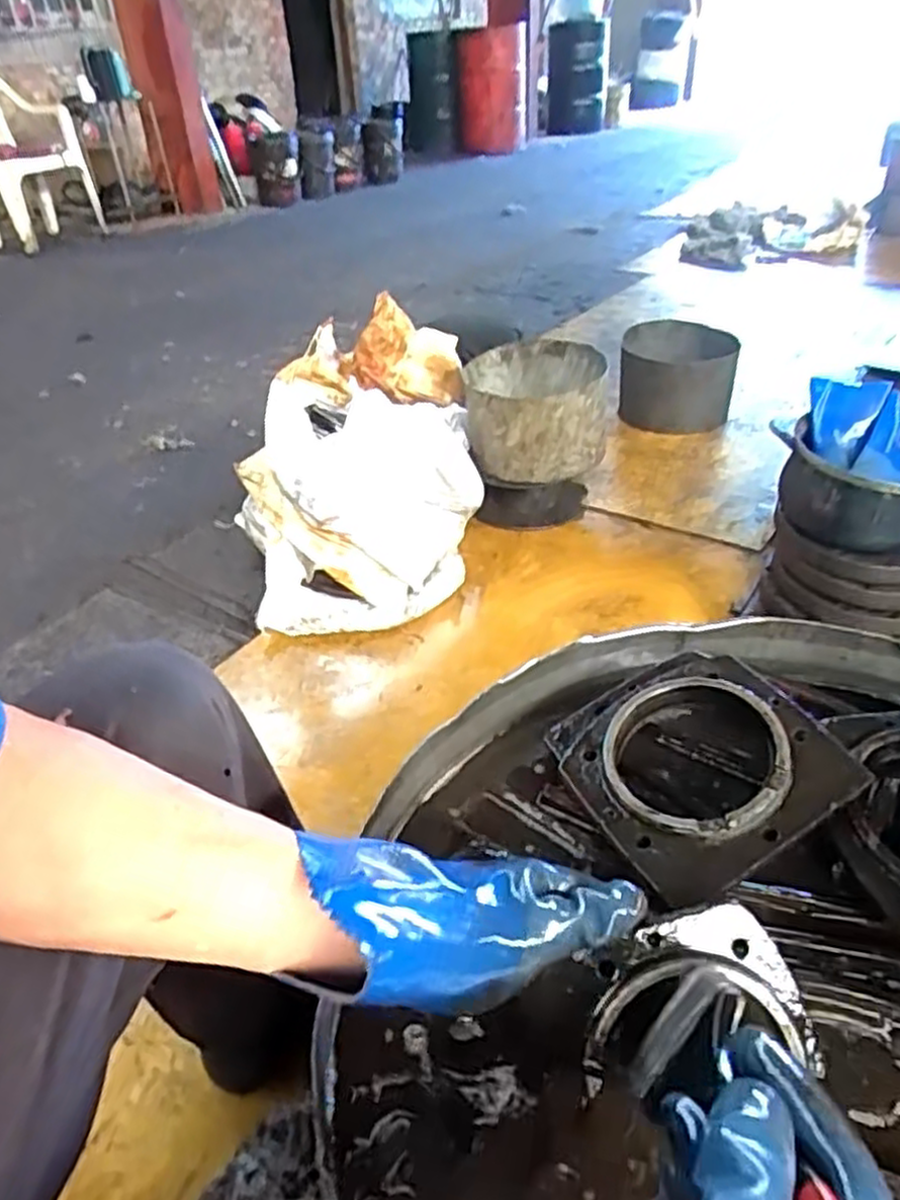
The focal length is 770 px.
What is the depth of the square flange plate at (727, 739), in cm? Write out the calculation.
Endpoints: (611, 845), (799, 707)
Real span ≈ 16.0 cm
Apparent span = √((799 - 611)² + (845 - 707)²) = 233 px
Distance from the camera = focal length × real span / apparent span = 770 × 16.0 / 233 = 52.9 cm
